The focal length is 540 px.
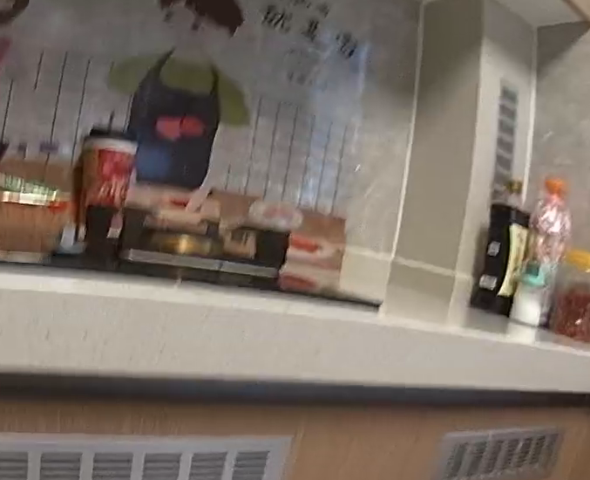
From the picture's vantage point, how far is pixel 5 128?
766mm

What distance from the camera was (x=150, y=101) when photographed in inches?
35.03

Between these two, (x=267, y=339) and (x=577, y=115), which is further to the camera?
(x=577, y=115)

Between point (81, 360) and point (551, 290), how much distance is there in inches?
36.34

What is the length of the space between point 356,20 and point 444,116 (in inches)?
10.58

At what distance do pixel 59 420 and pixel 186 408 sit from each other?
0.296 ft

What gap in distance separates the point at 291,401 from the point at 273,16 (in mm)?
817

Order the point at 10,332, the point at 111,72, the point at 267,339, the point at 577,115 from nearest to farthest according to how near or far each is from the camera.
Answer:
the point at 10,332
the point at 267,339
the point at 111,72
the point at 577,115

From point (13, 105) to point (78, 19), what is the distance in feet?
0.608

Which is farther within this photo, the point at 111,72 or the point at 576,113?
the point at 576,113

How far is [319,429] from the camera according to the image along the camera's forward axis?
1.386 ft

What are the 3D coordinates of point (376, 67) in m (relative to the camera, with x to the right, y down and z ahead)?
(0.191, -0.380, 1.133)

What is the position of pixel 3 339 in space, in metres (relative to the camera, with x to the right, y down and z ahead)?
(-0.163, 0.051, 0.267)

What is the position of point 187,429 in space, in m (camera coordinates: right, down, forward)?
(-0.075, 0.134, 0.359)

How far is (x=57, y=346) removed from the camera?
0.927 ft

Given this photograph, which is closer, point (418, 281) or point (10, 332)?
point (10, 332)

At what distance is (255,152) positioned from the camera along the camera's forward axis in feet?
3.301

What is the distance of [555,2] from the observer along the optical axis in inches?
39.62

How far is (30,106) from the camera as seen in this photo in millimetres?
784

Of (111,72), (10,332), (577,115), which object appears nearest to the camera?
(10,332)

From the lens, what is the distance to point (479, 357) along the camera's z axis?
1.583 ft

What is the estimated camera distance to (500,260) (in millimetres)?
993

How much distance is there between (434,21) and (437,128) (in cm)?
26.7
